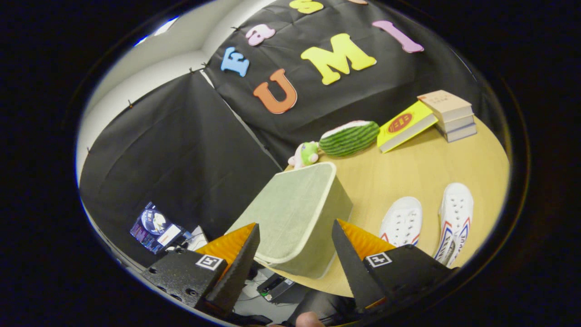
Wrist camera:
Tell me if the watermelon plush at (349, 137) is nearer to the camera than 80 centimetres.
yes
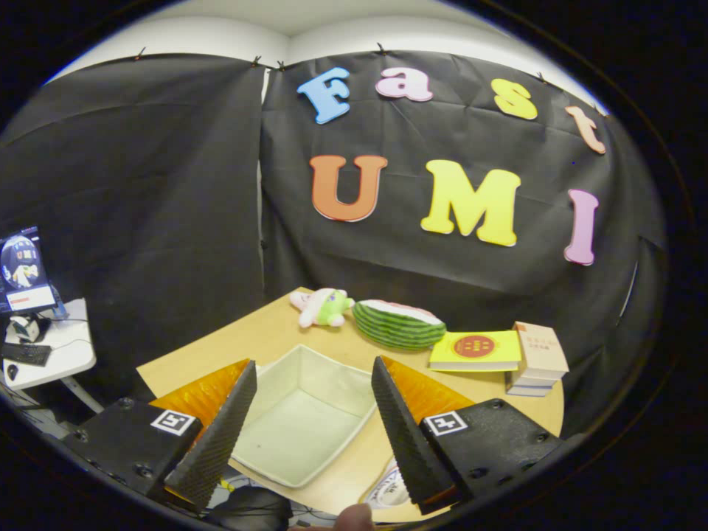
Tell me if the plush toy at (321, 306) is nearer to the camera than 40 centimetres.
no
